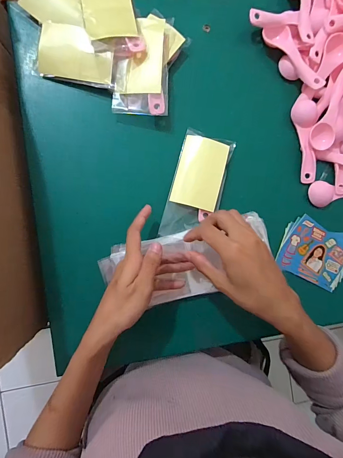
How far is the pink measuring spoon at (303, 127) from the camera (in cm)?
38.7
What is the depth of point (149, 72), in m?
0.341
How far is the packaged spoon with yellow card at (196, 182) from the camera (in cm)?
36.6
